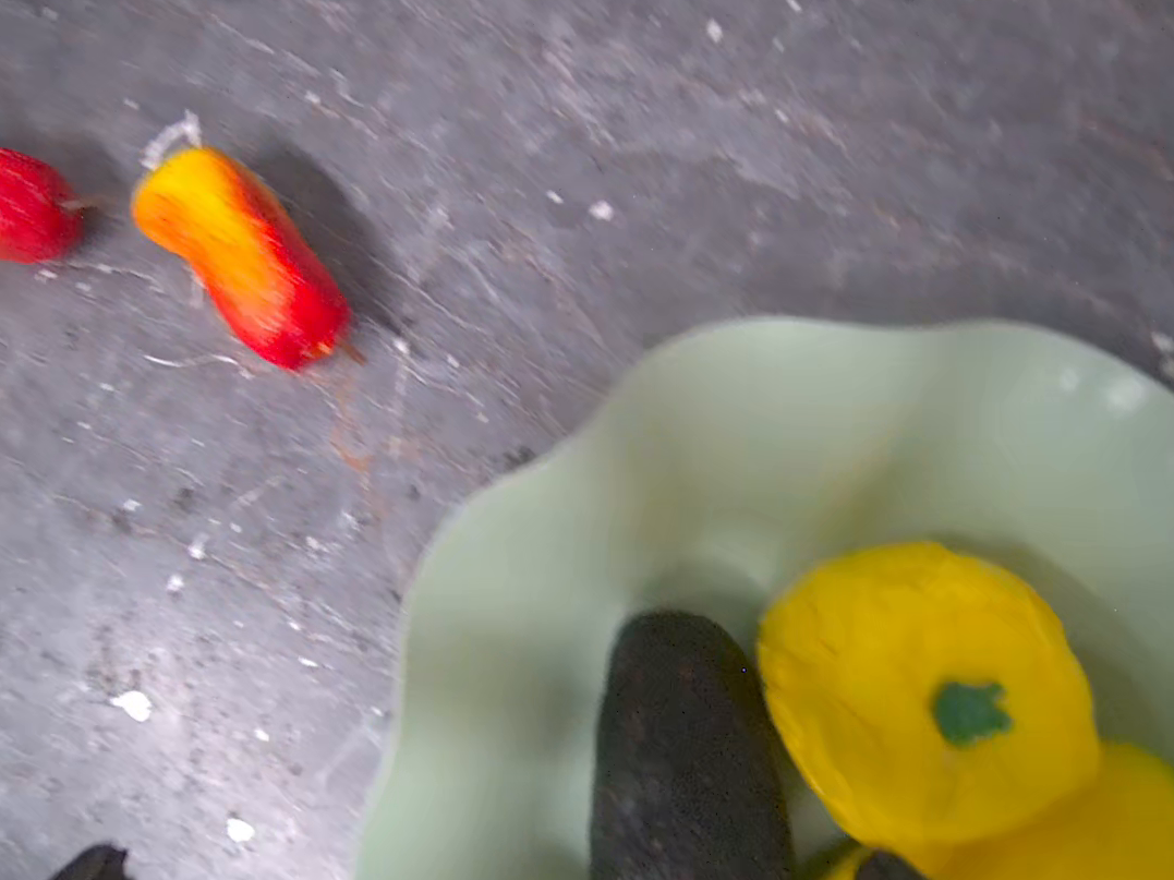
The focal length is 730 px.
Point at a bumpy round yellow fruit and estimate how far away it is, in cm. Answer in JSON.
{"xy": [927, 692], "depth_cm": 15.3}
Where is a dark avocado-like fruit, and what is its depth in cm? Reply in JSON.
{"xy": [687, 806], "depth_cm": 16.2}
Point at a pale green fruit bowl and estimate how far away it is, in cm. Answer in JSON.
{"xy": [782, 443], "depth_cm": 18.0}
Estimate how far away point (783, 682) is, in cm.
16.8
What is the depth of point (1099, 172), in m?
0.23
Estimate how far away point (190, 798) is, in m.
0.23
